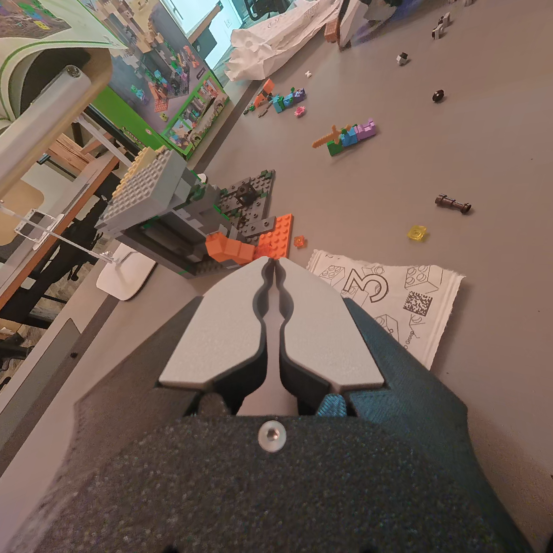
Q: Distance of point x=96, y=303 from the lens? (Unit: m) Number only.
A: 0.364
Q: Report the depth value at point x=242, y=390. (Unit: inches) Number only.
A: 2.8
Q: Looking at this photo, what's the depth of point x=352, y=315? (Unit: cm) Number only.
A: 8.7
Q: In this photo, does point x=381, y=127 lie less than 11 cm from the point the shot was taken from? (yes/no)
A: no
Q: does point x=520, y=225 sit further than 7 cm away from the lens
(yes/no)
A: yes
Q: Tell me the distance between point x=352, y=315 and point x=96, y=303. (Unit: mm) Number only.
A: 418
